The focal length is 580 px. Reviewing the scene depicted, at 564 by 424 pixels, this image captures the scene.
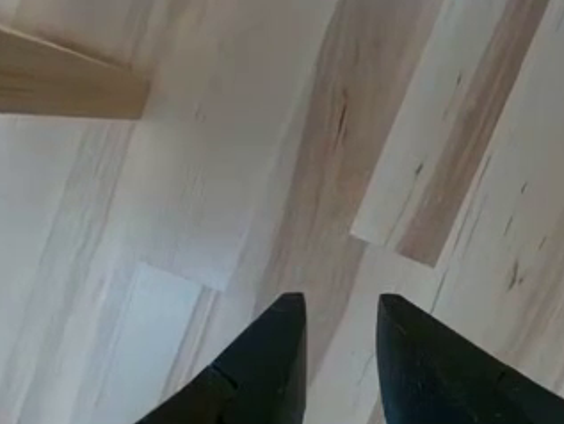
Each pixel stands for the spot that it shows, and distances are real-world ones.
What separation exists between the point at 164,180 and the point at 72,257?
0.193ft

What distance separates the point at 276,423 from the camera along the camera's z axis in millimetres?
61

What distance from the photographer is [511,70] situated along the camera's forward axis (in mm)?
260

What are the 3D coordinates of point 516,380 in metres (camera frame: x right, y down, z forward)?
(0.029, 0.021, 0.070)

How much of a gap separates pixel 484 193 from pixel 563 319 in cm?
7.4

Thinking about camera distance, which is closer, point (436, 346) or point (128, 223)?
point (436, 346)

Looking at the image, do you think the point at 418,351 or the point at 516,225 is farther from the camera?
the point at 516,225

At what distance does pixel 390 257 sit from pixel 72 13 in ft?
0.607

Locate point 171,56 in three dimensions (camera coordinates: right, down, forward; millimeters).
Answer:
(-50, -71, 265)

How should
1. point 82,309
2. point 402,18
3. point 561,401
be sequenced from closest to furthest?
1. point 561,401
2. point 402,18
3. point 82,309

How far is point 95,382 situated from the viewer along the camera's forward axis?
28.7 centimetres

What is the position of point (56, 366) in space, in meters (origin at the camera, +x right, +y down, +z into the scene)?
(-0.112, 0.077, 0.287)

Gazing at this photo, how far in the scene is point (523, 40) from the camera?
0.848 ft

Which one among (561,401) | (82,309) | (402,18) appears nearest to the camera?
(561,401)

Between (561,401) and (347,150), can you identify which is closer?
(561,401)

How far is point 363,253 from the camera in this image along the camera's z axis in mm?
274

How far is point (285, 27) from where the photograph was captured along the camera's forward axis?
262mm

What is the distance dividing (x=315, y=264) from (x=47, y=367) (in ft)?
0.470

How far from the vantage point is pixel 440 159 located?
26.7cm

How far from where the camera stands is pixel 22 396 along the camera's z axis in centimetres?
28.9

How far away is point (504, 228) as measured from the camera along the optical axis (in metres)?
0.270

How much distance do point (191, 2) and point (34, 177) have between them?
0.360 ft

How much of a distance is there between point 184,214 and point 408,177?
10.7 centimetres
